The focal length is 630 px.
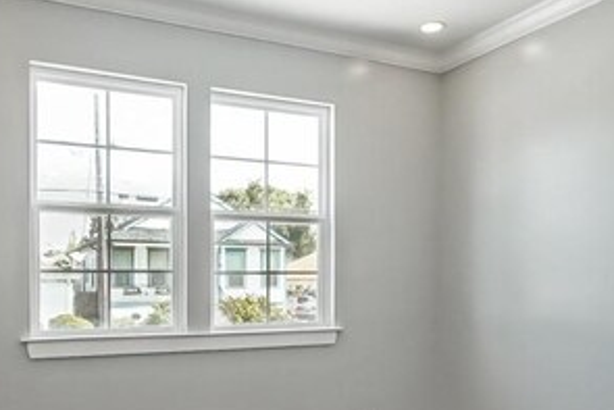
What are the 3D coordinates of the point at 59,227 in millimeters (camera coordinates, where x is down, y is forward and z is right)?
(122, 3113, -1229)

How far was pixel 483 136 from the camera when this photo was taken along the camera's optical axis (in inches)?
151

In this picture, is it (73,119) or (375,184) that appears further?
(375,184)

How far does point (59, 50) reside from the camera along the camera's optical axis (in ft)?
10.2

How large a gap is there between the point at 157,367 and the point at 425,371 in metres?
1.74

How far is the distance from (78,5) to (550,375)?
3.03m

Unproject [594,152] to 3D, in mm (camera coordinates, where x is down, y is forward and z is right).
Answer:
(-241, 3113, 1395)

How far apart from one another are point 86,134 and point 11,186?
1.52 ft

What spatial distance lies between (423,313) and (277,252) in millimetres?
1061

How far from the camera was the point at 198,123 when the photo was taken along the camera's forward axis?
3.42 meters

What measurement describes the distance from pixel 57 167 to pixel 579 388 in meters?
2.82

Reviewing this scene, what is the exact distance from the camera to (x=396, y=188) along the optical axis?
4.00 metres

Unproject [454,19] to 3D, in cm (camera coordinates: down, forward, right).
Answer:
(-100, 360, 81)

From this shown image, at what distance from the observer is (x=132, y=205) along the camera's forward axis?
3.27 m

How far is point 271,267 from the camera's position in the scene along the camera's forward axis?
12.0 ft

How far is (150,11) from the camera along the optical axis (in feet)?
10.9

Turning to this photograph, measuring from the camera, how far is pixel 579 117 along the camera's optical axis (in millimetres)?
3213

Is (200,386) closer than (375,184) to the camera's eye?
Yes

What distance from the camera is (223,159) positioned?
3.54 meters

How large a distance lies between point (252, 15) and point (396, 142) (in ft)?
3.84

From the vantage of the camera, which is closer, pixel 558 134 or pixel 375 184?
pixel 558 134
